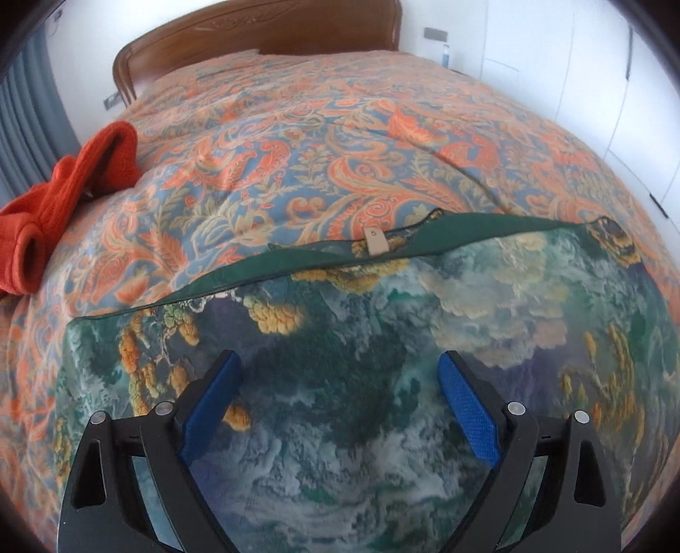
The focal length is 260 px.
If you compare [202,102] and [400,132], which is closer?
[400,132]

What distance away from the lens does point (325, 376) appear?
0.107 meters

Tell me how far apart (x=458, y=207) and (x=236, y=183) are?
0.237 meters

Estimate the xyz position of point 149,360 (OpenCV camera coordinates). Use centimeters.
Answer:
(-10.5, 4.3, 11.6)

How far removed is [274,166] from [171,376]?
0.239 metres

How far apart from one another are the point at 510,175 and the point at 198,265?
0.375 metres

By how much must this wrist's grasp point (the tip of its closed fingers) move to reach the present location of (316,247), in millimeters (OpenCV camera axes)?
(-16, -62, 73)

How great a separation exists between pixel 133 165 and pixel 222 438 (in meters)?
0.489

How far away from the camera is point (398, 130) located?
1.012ft

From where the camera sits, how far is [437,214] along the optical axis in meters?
0.218

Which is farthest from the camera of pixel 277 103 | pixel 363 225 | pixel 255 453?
pixel 277 103

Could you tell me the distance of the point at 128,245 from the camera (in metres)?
0.225

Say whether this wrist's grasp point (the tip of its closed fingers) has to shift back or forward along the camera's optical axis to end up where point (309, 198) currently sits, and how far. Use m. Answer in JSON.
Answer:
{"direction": "forward", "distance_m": 0.108}

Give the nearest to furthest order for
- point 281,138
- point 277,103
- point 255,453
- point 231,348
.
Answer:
1. point 255,453
2. point 231,348
3. point 281,138
4. point 277,103

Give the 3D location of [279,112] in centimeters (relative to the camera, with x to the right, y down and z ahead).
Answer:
(-9.1, -26.8, 34.4)

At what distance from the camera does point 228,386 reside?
3.69 inches

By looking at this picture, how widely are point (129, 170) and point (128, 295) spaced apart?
0.294 metres

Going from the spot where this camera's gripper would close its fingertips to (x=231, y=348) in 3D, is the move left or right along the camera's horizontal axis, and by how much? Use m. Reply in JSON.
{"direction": "left", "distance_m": 0.051}

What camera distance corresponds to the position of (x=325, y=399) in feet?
0.334

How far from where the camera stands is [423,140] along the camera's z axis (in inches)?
11.66

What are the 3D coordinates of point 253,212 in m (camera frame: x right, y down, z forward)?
(-0.080, -0.067, 0.238)

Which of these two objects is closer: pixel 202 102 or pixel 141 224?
pixel 141 224

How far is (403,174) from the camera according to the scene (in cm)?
24.8

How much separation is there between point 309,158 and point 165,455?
29.1 cm

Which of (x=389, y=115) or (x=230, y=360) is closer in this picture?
(x=230, y=360)

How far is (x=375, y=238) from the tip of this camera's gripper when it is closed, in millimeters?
105

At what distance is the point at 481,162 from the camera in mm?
274
